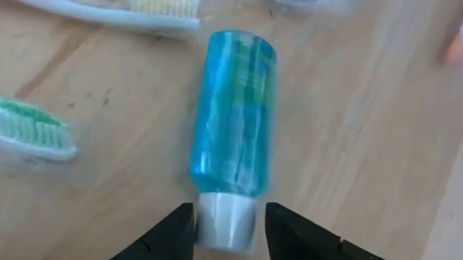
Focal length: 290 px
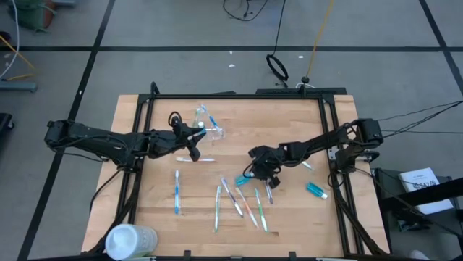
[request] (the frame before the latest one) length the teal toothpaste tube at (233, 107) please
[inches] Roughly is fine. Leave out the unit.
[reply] 3
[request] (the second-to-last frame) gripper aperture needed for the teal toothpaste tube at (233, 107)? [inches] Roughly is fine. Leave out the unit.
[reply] 1
